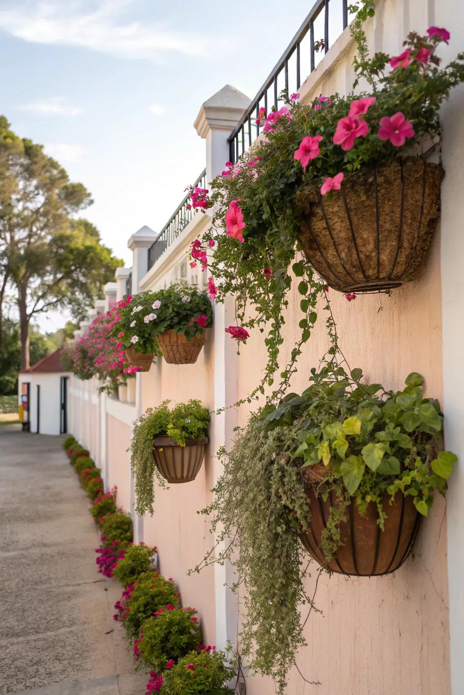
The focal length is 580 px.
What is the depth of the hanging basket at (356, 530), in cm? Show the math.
Opposite edges: (302, 534), (417, 534)
Real size ≈ 29.6 cm
Size in pixels = 417 - 302 = 115 px
Depth = focal length · real size / size in pixels = 580 · 29.6 / 115 = 149.3 cm
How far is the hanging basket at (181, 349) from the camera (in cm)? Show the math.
Opposite edges: (157, 342), (205, 342)
Real size ≈ 33.2 cm
Size in pixels = 205 - 157 = 48 px
Depth = focal length · real size / size in pixels = 580 · 33.2 / 48 = 401.2 cm
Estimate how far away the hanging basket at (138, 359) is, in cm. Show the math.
Opposite edges: (125, 351), (153, 360)
Real size ≈ 26.4 cm
Size in pixels = √((153 - 125)² + (360 - 351)²) = 29 px
Depth = focal length · real size / size in pixels = 580 · 26.4 / 29 = 528.0 cm
